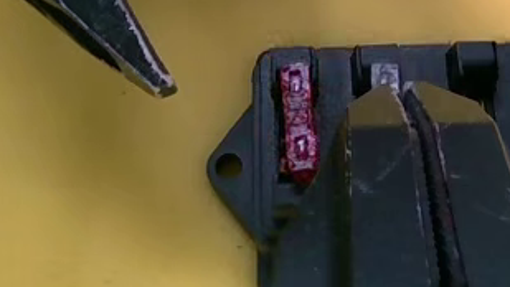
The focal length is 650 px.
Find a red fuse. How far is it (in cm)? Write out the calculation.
Location: (297, 89)
Endpoints: (297, 63), (301, 183)
Size in pixels = sqrt((301 - 297)**2 + (183 - 63)**2) = 120 px
True size ~ 2.4 cm
Distance = focal length * true size / size in pixels = 650 * 2.4 / 120 = 13.0 cm
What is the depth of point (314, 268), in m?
0.062
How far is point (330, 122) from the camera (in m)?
0.132
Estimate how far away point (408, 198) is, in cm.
6.7
